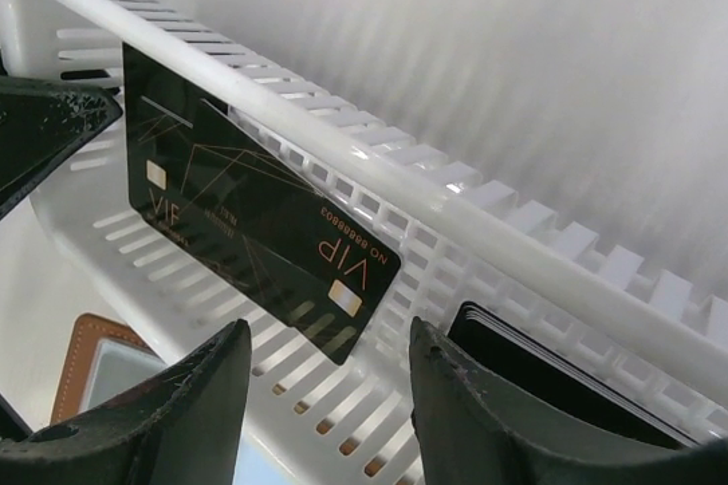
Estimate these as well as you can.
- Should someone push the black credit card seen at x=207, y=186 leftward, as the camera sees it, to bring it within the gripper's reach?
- No
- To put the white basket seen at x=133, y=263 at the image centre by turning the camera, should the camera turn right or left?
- Left
